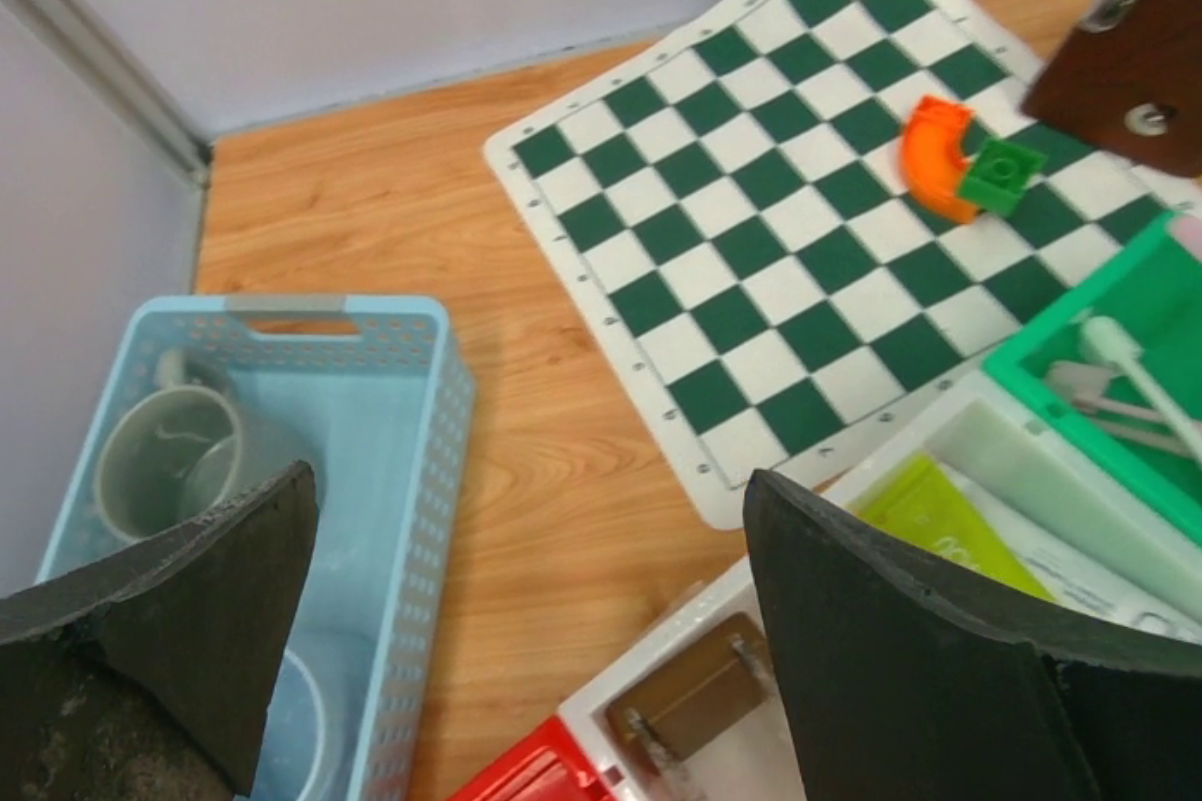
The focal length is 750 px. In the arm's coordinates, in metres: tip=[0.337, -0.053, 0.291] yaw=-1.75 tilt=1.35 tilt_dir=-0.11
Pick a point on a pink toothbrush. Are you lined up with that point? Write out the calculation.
Pink toothbrush: pixel (1192, 233)
Spot straight below the gripper: (643, 632)
Error right in the image: about 0.255 m
Error up in the image: about 0.164 m
Image right, in the arm's axes = (cos(yaw), sin(yaw)) = (cos(-1.75), sin(-1.75)) = (-0.178, -0.984)
Image up, in the arm's axes = (-sin(yaw), cos(yaw)) = (0.984, -0.178)
Move = error right * image right + error up * image up = 0.255 * (-0.178, -0.984) + 0.164 * (0.984, -0.178) = (0.116, -0.280) m
Goal = tip + move = (0.337, -0.053) + (0.116, -0.280) = (0.453, -0.333) m
Distance to move = sqrt(0.116^2 + (-0.280)^2) = 0.303 m
Lined up (within 0.02 m)? 0.303 >= 0.02, so no
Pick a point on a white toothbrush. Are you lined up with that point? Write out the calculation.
White toothbrush: pixel (1111, 346)
Spot straight below the gripper: (643, 632)
Error right in the image: about 0.237 m
Error up in the image: about 0.138 m
Image right, in the arm's axes = (cos(yaw), sin(yaw)) = (cos(-1.75), sin(-1.75)) = (-0.178, -0.984)
Image up, in the arm's axes = (-sin(yaw), cos(yaw)) = (0.984, -0.178)
Move = error right * image right + error up * image up = 0.237 * (-0.178, -0.984) + 0.138 * (0.984, -0.178) = (0.094, -0.258) m
Goal = tip + move = (0.337, -0.053) + (0.094, -0.258) = (0.431, -0.311) m
Distance to move = sqrt(0.094^2 + (-0.258)^2) = 0.275 m
Lined up (within 0.02 m)? 0.275 >= 0.02, so no
